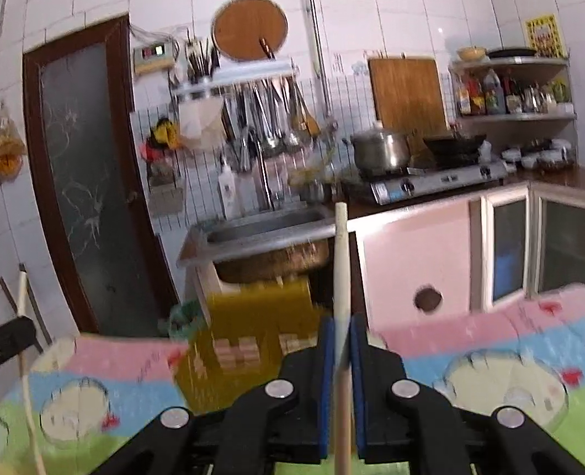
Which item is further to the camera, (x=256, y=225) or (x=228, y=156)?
(x=228, y=156)

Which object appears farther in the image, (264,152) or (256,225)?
(264,152)

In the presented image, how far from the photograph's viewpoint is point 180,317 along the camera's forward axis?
1513 millimetres

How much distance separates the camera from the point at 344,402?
4.07 inches

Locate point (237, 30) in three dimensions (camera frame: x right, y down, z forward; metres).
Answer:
(-0.299, -0.991, 1.411)

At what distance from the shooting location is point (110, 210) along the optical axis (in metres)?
1.530

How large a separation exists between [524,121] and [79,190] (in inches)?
100.85

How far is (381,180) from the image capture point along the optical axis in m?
1.287

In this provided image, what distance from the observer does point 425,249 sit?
4.294 feet

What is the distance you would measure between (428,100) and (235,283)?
141.3cm

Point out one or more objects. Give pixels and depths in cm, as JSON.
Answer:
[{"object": "steel pot", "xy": [379, 151], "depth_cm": 131.3}]

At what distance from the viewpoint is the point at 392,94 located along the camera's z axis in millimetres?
1636

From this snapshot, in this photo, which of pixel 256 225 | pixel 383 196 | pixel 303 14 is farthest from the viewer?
pixel 303 14

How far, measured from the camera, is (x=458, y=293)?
141.6 cm

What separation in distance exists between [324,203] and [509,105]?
1232mm

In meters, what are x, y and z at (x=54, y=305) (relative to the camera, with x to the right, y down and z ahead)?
(-1.348, 0.375, 1.533)

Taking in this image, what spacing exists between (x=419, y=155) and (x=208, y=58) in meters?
1.135

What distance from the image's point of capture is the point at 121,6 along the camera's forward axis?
49.97 inches
